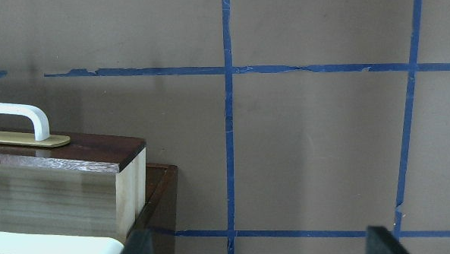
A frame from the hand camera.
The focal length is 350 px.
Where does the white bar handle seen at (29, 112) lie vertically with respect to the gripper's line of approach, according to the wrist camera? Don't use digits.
up three centimetres

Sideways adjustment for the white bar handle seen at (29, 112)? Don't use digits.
left twenty-two centimetres

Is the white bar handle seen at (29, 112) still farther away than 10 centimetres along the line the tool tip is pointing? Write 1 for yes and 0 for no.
1

